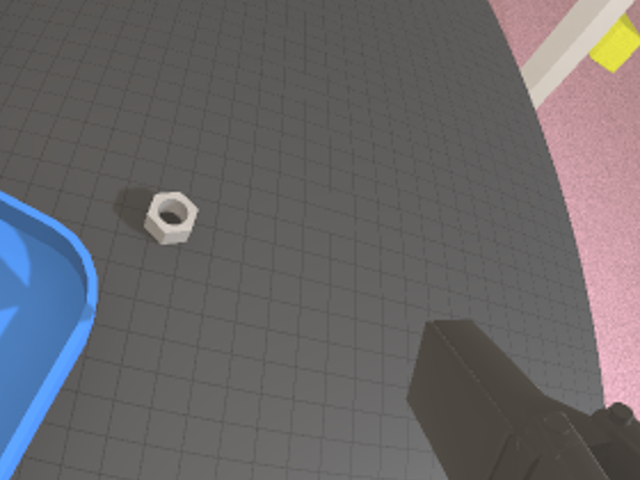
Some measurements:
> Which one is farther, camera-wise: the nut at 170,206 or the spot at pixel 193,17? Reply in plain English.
The spot at pixel 193,17, by depth.
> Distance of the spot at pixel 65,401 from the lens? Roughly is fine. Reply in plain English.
Somewhere near 0.14 metres.
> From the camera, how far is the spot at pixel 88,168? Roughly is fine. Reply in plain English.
0.18 metres or so.
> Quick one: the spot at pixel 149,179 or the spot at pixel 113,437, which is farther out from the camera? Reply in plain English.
The spot at pixel 149,179 is farther.
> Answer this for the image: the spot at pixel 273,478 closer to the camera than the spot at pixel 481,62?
yes
